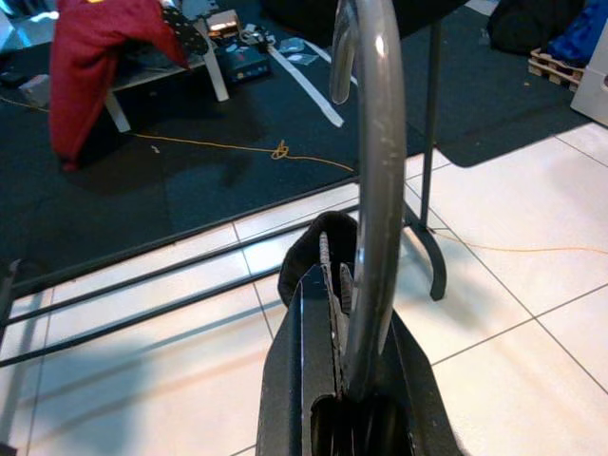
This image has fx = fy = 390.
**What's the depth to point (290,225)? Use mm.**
1132

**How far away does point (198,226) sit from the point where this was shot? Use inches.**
45.6

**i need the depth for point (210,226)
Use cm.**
115.0

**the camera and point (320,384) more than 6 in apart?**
No

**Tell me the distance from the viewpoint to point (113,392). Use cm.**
83.3

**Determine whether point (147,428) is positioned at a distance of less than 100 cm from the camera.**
Yes

